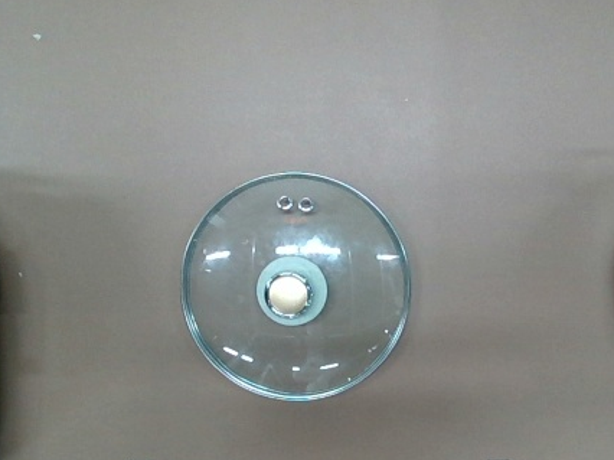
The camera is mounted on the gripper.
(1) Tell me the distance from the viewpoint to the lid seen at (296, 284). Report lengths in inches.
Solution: around 20.9 inches
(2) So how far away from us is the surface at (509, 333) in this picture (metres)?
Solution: around 0.564 metres
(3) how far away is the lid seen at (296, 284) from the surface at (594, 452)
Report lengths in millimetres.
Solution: around 369 millimetres
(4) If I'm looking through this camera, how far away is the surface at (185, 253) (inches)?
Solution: around 23.2 inches
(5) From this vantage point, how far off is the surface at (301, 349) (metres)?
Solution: around 0.584 metres
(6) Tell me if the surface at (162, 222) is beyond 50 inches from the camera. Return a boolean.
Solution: false
